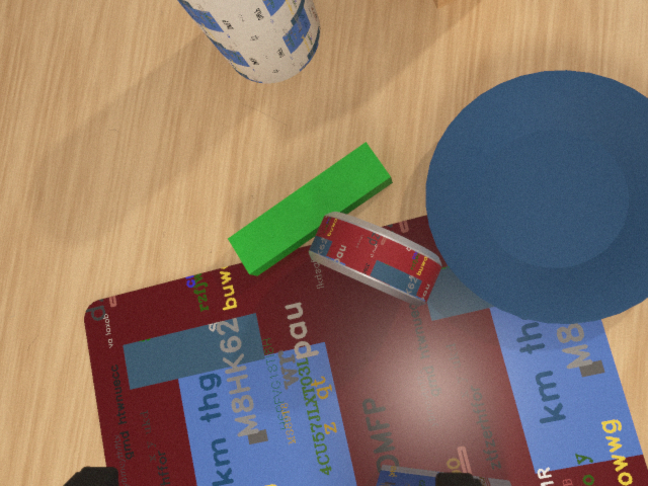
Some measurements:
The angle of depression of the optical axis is 77°.
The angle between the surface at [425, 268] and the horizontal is 55°.
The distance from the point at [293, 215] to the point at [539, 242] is 177 millimeters.
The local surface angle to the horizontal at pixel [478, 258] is 20°.
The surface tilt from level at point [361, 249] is 5°.
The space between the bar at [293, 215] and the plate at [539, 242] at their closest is 25 millimeters.
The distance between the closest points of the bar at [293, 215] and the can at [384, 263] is 8 millimeters.
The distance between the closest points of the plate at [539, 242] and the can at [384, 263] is 9 millimeters.
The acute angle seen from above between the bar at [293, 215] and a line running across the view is 33°.
